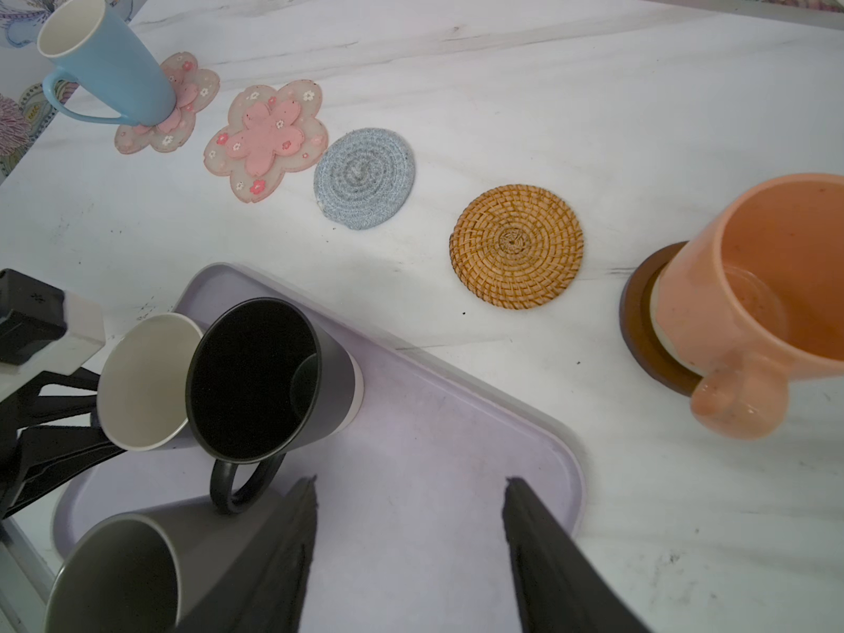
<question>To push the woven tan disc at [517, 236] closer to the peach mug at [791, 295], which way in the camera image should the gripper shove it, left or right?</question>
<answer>Right.</answer>
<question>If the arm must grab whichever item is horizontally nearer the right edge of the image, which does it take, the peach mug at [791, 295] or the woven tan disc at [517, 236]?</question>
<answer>The peach mug.</answer>
